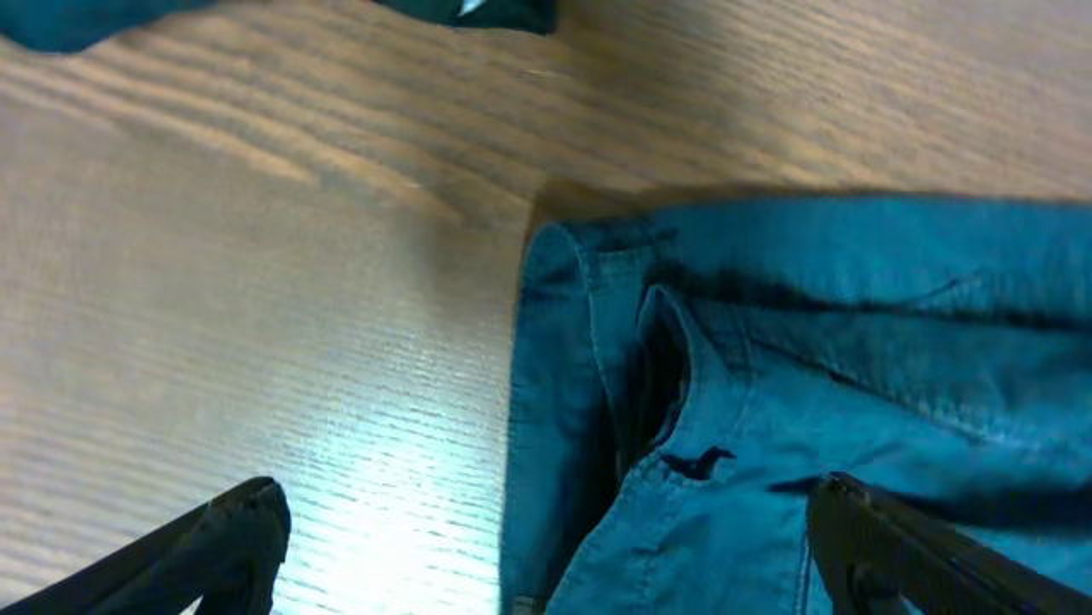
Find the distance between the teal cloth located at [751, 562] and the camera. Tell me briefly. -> It's about 8.6 in away.
